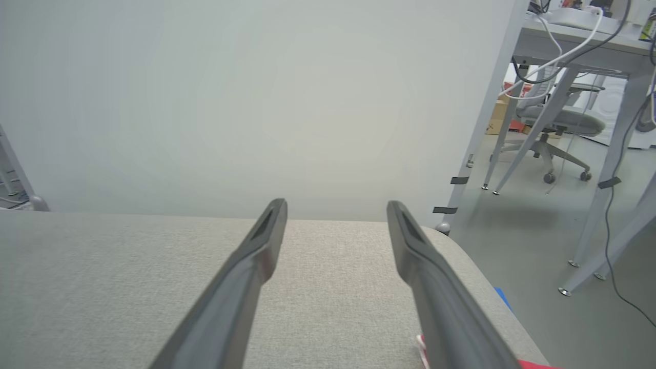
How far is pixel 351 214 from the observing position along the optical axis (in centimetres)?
69.6

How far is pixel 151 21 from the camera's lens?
1.596ft

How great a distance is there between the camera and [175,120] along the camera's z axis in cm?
57.8

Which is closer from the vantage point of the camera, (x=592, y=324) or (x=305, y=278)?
(x=305, y=278)

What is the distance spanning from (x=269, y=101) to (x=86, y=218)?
0.408 metres

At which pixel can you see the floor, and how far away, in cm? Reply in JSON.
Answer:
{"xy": [512, 246], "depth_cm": 108.0}

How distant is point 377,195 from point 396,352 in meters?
0.438

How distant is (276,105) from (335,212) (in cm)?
31.9

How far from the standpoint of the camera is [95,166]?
0.635 m

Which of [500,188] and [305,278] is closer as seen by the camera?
[305,278]

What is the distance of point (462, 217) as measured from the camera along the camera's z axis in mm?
1264

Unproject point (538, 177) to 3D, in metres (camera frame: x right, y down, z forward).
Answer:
(1.507, -0.039, 1.739)

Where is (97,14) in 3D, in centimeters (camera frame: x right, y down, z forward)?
(-46.4, -34.1, 47.8)

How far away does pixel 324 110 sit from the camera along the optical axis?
56.8 centimetres

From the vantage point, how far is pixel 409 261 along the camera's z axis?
8.2 centimetres

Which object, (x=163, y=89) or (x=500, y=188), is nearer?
(x=163, y=89)

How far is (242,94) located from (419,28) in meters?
0.392

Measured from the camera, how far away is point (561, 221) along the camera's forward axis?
1264 millimetres
